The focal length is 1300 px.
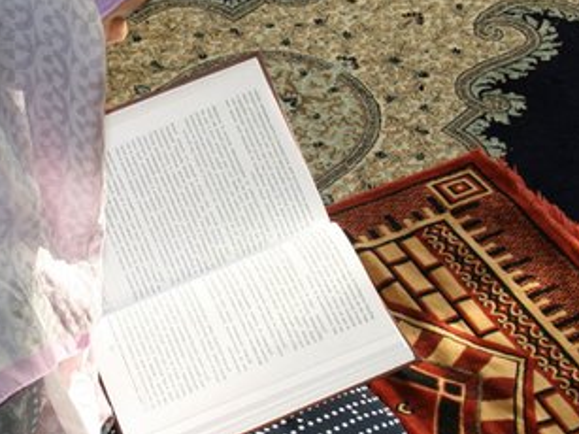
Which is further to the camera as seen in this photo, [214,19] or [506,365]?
[214,19]

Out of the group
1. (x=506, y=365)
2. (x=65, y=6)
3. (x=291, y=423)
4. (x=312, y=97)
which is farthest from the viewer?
(x=312, y=97)

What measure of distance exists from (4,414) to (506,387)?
2.52ft

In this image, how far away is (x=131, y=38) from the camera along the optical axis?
2076mm

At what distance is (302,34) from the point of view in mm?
2099

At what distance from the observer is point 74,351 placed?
988mm

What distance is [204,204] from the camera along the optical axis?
45.8 inches

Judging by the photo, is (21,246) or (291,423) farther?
(291,423)

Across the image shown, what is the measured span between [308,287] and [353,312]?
44 mm

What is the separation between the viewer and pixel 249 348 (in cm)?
111

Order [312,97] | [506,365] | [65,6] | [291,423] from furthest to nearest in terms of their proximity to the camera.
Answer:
[312,97]
[506,365]
[291,423]
[65,6]

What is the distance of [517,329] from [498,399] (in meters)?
0.12

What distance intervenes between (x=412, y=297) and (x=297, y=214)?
1.68ft

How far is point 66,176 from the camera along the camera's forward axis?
0.97 m

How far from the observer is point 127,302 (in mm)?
1133

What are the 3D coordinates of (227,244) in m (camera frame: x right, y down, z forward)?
(-0.06, 0.02, 1.17)

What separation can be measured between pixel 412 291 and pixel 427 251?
0.25ft

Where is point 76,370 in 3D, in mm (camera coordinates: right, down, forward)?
(-174, 126, 1058)

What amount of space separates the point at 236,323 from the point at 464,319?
59 cm

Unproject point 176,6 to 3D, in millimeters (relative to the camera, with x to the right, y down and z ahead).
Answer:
(-187, -349, 2151)

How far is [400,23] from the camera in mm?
2134

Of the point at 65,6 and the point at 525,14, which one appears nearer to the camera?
the point at 65,6

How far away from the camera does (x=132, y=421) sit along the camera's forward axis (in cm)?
105
